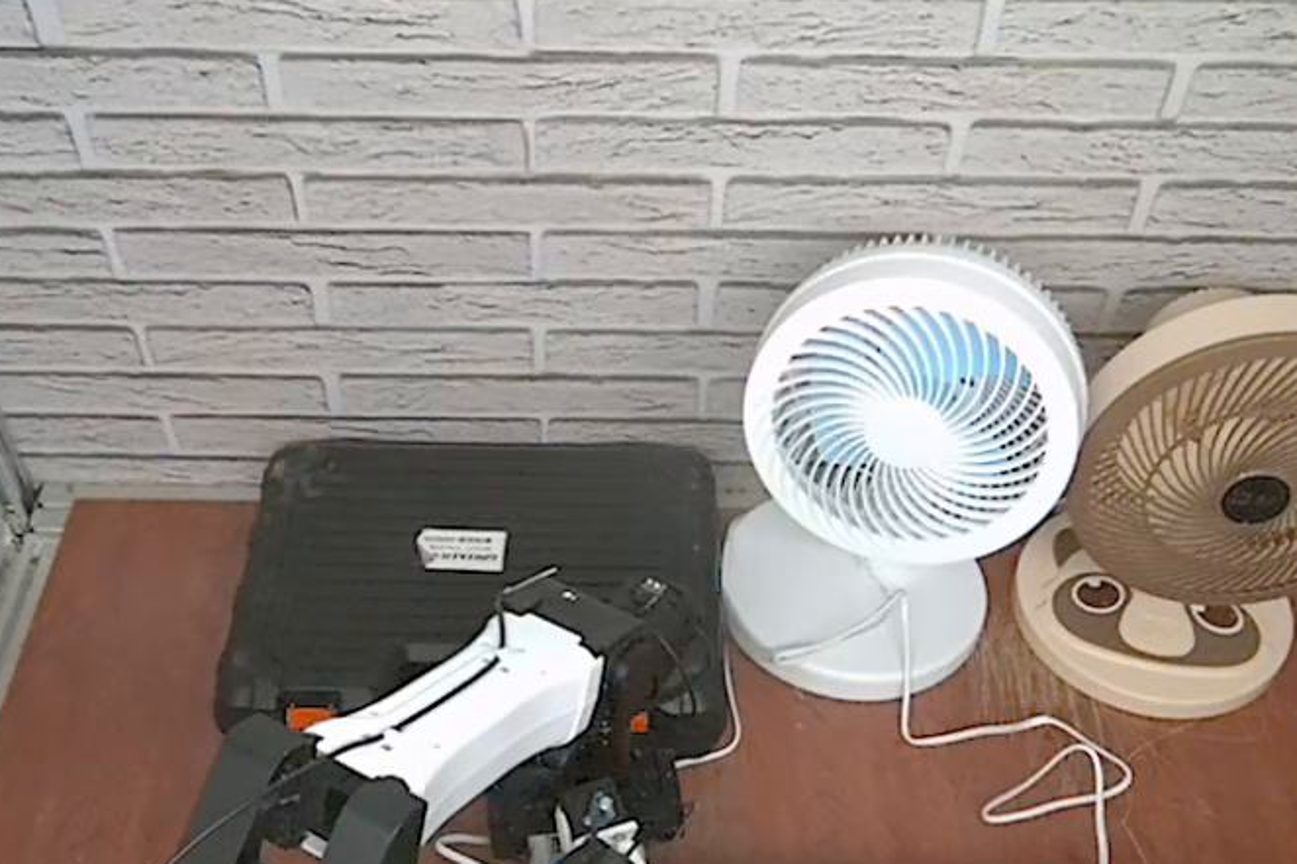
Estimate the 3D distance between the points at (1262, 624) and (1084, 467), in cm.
29.1
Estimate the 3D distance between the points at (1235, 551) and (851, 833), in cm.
33.0
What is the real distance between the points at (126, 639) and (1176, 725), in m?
0.83
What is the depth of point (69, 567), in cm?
119.1
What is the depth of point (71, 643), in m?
1.13
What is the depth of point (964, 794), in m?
1.05
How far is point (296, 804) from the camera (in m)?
0.62
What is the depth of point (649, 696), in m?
0.79
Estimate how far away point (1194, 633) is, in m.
1.11
